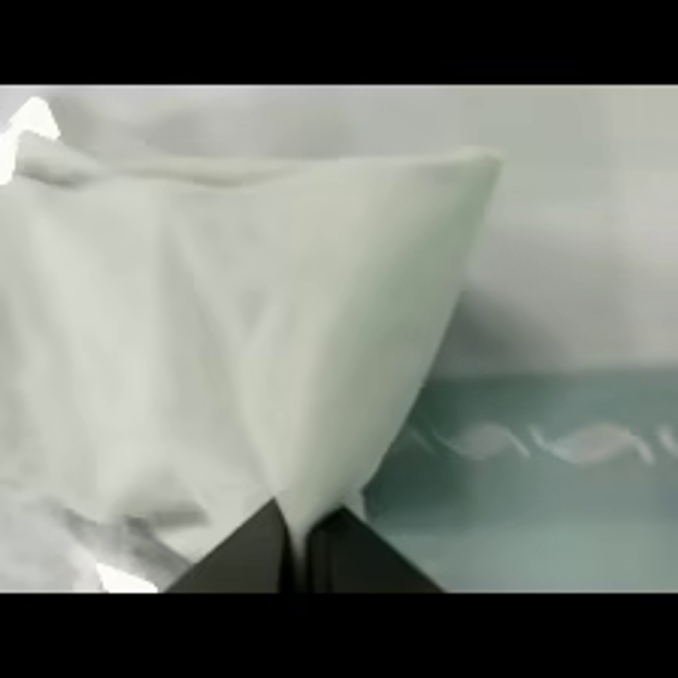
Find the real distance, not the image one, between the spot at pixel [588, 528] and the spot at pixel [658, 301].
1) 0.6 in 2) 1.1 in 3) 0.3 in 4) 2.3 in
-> 4
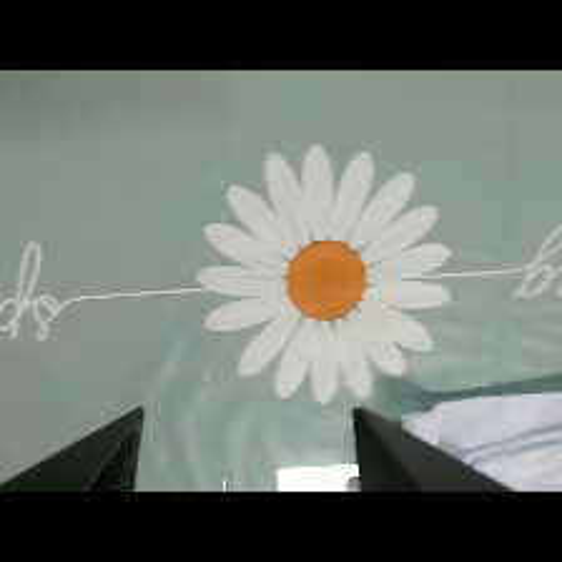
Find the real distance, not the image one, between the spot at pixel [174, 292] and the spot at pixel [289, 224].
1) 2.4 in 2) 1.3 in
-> 1
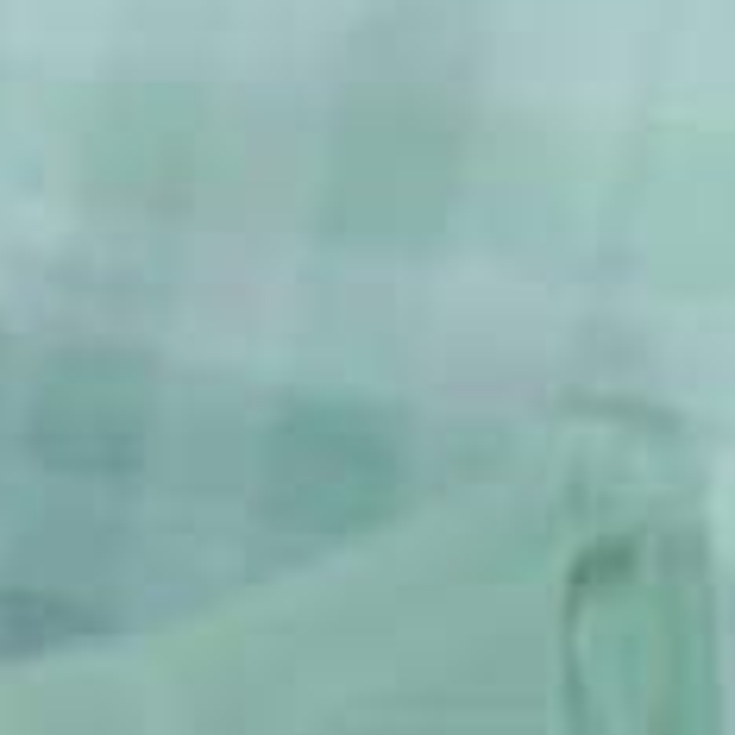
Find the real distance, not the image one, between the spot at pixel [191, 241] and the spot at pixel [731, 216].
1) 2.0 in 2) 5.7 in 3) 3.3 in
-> 2
